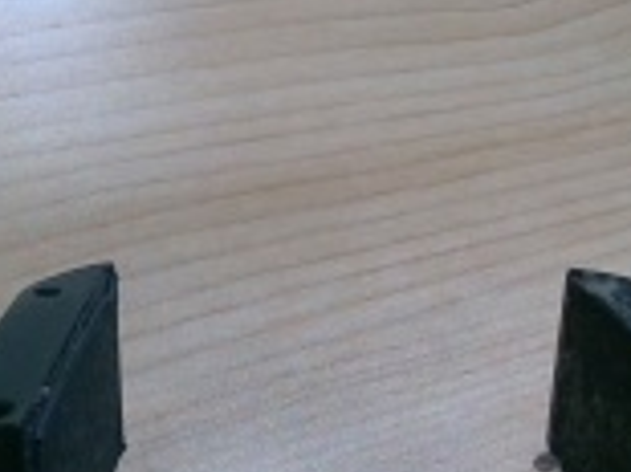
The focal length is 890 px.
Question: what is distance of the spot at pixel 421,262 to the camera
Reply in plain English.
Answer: Roughly 15.1 centimetres.

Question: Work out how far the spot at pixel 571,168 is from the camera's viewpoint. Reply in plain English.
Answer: 17.9 centimetres, roughly.

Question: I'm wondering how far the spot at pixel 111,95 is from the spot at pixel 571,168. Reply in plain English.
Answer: They're about 8.9 centimetres apart.

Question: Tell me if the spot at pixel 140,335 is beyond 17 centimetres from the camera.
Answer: no

